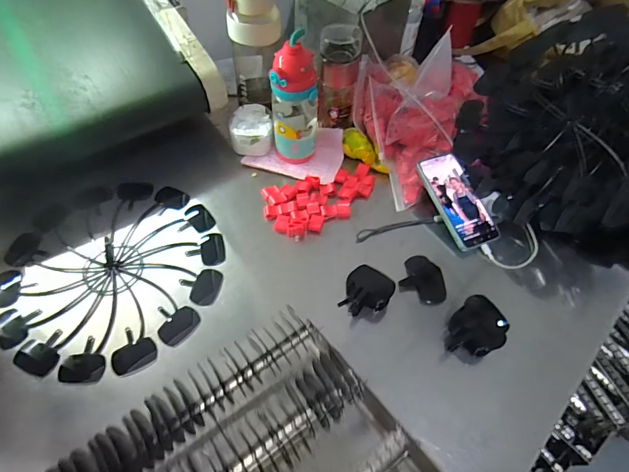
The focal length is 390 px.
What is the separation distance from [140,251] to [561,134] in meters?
0.653

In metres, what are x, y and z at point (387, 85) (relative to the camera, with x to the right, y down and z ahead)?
(0.125, -0.259, 0.685)

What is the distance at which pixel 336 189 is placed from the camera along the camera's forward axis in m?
0.675

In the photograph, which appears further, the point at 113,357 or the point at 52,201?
the point at 52,201

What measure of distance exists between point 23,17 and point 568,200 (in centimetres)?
92.5

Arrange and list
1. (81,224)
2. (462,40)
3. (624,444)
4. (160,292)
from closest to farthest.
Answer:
(160,292), (81,224), (462,40), (624,444)

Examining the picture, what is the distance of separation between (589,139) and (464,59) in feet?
1.422

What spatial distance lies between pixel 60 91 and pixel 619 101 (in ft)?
2.692

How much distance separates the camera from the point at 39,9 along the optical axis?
66.4 centimetres

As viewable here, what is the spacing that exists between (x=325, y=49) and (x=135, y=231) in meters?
0.423

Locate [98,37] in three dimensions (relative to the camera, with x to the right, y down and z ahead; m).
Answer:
(-0.368, -0.337, 0.660)

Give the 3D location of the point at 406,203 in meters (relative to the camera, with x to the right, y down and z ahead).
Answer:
(0.152, -0.054, 0.655)

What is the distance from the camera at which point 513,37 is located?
77.6 centimetres

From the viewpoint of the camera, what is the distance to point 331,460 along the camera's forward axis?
0.474 m

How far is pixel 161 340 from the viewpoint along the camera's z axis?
1.746ft

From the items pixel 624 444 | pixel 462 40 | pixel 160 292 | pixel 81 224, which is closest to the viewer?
pixel 160 292

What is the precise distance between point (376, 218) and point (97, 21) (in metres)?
0.590

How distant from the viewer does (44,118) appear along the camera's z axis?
1.902 ft

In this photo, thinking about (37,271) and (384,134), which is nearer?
(37,271)

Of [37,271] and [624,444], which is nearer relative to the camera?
[37,271]

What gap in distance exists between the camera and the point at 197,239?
0.630 m

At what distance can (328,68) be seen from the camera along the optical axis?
64.8cm

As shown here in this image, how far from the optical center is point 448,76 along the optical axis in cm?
73.5
